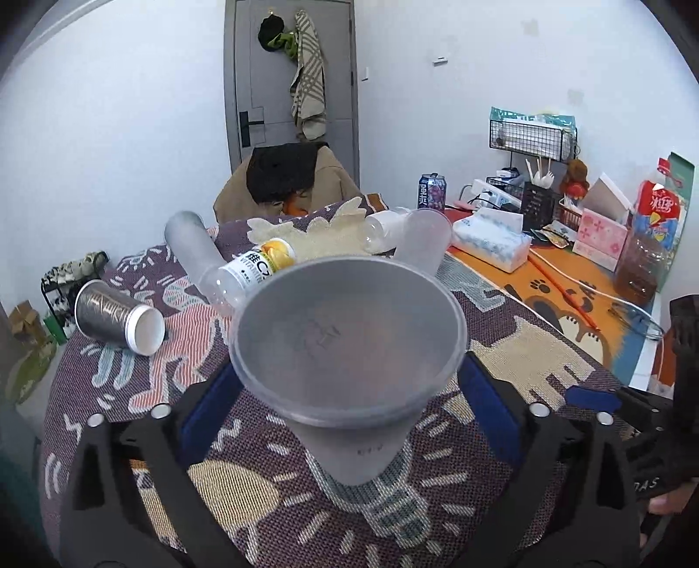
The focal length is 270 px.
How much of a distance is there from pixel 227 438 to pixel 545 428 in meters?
0.228

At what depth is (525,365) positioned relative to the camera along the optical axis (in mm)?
237

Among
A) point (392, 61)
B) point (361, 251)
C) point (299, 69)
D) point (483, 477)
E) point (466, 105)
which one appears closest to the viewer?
point (483, 477)

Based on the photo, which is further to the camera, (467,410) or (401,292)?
(467,410)

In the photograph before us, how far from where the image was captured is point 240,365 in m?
0.078

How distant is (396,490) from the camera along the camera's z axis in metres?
0.152

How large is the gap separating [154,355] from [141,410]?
0.277 feet

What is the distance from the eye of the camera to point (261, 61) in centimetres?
120.1

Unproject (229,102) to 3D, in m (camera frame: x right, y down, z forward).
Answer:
(-0.737, -1.090, 1.263)

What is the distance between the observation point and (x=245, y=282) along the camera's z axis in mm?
313

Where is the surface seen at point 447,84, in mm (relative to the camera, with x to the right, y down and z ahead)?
(435, -869, 903)

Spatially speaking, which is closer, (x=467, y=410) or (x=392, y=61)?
(x=467, y=410)

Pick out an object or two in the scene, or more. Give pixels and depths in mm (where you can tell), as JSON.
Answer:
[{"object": "frosted grey plastic cup", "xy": [350, 337], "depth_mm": 134}, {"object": "dark tumbler", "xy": [118, 319]}]

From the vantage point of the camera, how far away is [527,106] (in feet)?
2.072

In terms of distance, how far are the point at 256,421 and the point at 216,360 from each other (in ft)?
0.316

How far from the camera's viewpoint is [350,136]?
1721mm

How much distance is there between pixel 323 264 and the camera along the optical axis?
0.127 meters

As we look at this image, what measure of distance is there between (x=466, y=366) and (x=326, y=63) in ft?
6.445
